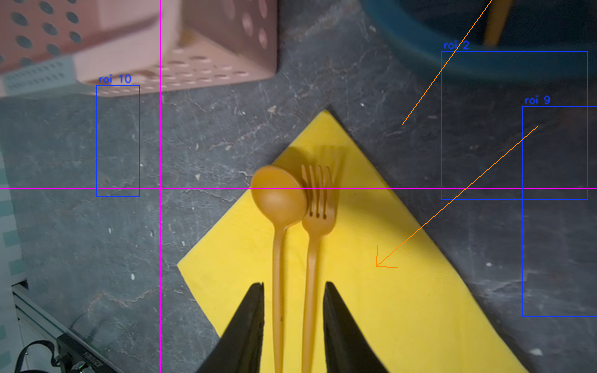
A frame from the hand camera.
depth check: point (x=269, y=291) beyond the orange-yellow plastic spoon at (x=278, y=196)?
Yes
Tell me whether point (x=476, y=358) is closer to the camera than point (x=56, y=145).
Yes
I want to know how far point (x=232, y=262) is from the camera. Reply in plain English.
Point (x=232, y=262) sits 180 millimeters from the camera.
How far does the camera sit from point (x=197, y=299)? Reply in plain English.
Point (x=197, y=299) sits 204 millimeters from the camera.
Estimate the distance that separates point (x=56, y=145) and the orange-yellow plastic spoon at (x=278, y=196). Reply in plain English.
Going straight from point (x=56, y=145) to the orange-yellow plastic spoon at (x=278, y=196) covers 343 millimeters.
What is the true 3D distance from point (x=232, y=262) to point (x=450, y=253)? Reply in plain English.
The Euclidean distance from point (x=232, y=262) to point (x=450, y=253) measures 157 millimeters.
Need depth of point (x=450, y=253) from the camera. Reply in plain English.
In this image, the depth of point (x=450, y=253) is roughly 117 millimeters.
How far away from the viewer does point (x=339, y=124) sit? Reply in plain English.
The camera depth at point (x=339, y=124) is 131 millimeters.
